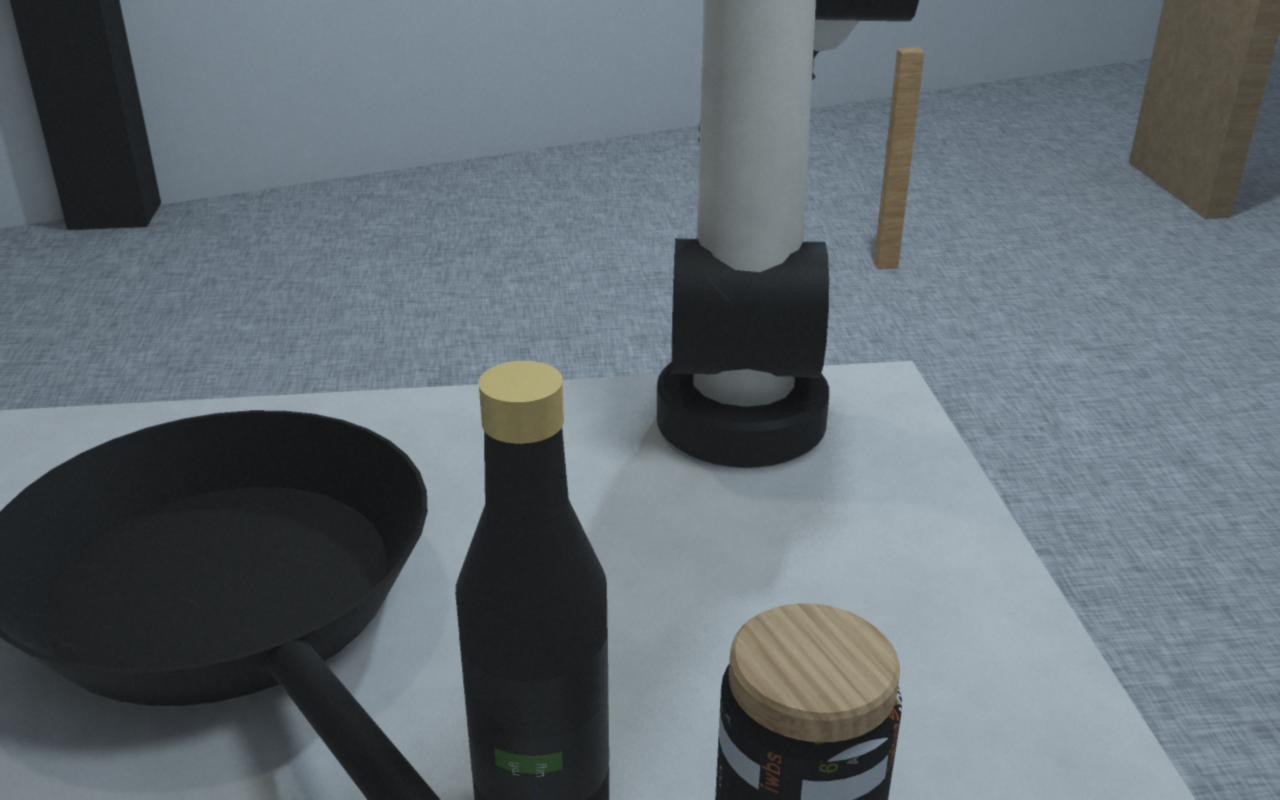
the bottle located at (532,607) z distance from camera: 45.6cm
measured depth of point (267,556): 71.5cm
camera depth of the pan located at (219,569): 70.5cm
the jar located at (808,708) camera distance: 44.9cm
